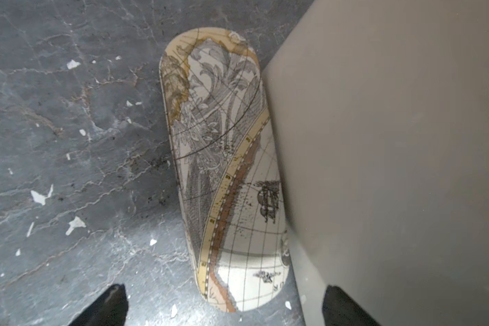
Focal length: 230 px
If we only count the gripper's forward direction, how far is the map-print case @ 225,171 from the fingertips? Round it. 2 in.
